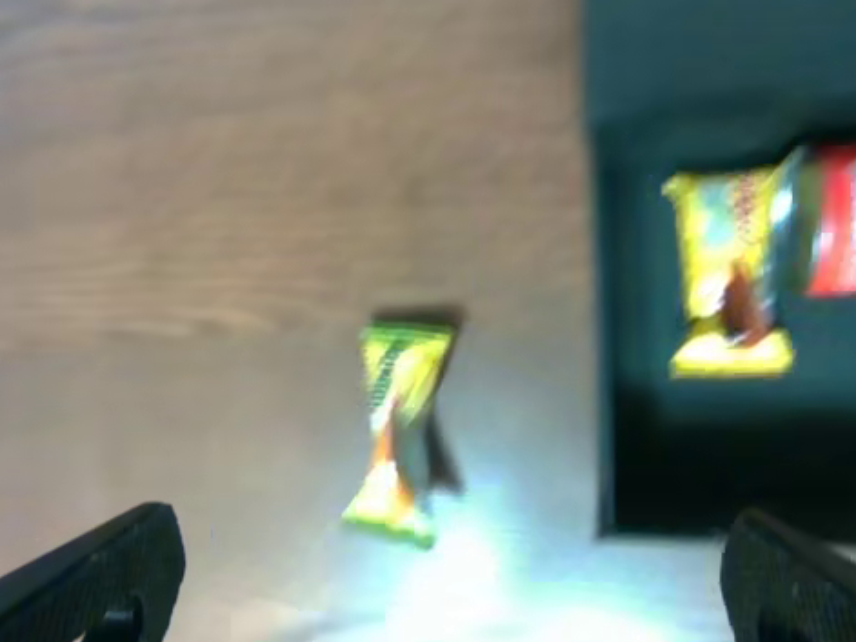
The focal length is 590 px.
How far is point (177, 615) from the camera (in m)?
0.400
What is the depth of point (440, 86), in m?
0.354
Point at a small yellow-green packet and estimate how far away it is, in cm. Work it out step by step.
Pixel: (404, 428)
Edges: (389, 536), (408, 324)
Size in the image = √((408 - 389)² + (536 - 324)²) = 213 px
True size ≈ 11.7 cm
Distance = focal length · true size / size in the image = 590 · 11.7 / 213 = 32.4 cm
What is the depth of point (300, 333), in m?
0.377
